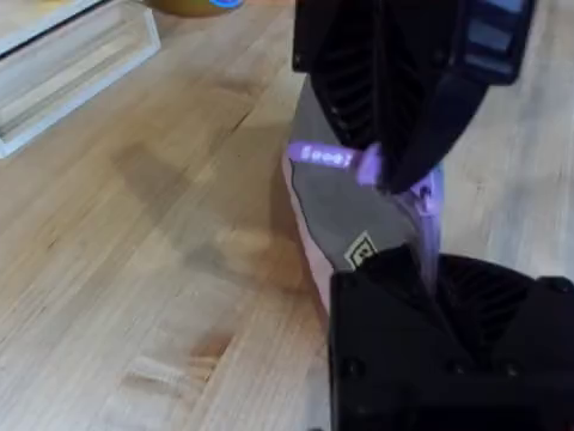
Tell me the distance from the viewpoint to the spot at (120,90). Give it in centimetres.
40.7 cm
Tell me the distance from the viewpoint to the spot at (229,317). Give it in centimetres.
28.5 cm
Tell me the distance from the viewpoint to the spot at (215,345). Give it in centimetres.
27.5 cm
